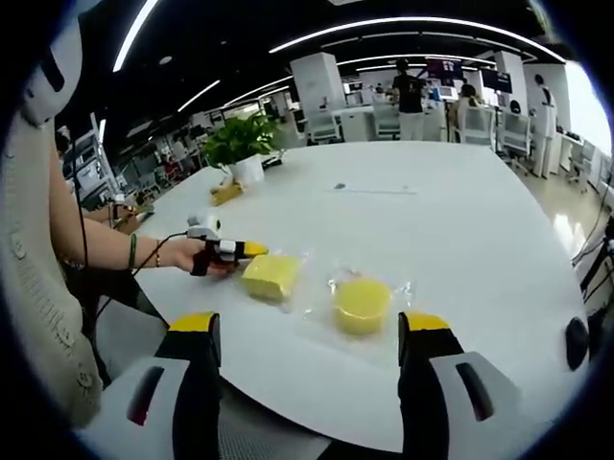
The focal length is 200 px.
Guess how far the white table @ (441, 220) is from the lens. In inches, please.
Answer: 16 inches.
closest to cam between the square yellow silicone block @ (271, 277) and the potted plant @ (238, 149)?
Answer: The square yellow silicone block.
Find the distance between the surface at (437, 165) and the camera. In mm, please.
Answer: 629 millimetres.
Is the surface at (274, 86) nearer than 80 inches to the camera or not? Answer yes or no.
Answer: No.
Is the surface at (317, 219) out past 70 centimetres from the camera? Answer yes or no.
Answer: No.
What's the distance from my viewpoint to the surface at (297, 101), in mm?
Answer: 4824 millimetres.
